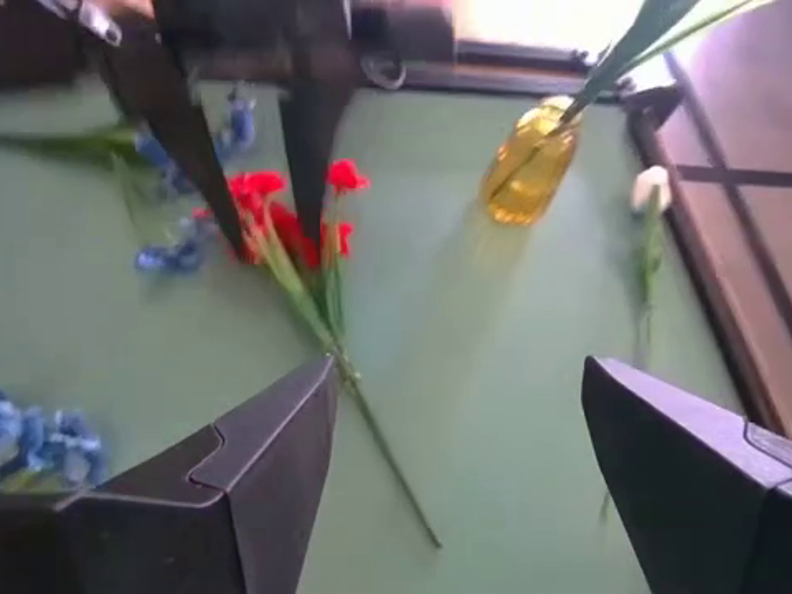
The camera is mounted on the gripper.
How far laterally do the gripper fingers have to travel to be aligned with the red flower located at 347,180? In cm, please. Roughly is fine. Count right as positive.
-7

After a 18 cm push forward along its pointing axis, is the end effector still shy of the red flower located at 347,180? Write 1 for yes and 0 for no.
1

